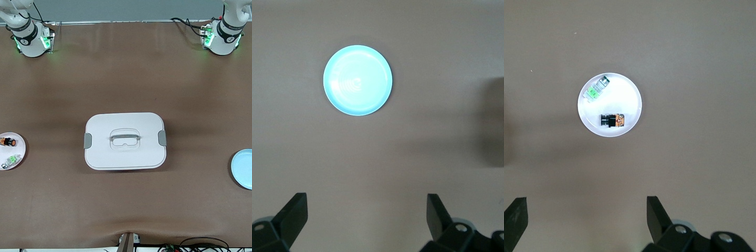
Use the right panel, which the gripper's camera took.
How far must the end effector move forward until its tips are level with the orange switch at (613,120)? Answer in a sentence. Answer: The forward offset of the orange switch at (613,120) from the gripper's fingertips along the gripper's axis is 430 mm.
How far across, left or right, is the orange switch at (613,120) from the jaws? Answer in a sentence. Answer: Centering the tool tip on the orange switch at (613,120) calls for a sideways translation of 53 mm to the right.
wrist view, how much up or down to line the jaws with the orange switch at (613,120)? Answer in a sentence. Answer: In the wrist view, the vertical jog that puts the tool tip in line with the orange switch at (613,120) is 27 mm up.
